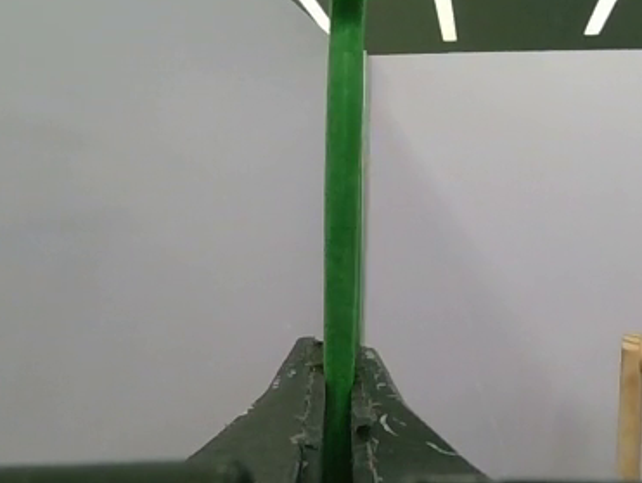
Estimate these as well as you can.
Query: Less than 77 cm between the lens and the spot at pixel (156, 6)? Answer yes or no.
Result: yes
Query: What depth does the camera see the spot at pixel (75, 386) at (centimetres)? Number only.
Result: 37.7
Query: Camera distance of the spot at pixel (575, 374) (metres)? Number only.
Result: 0.862
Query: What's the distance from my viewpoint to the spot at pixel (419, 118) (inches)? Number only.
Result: 36.4
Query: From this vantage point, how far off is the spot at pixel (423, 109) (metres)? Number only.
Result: 0.923
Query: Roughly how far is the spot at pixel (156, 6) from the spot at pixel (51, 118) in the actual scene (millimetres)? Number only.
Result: 147
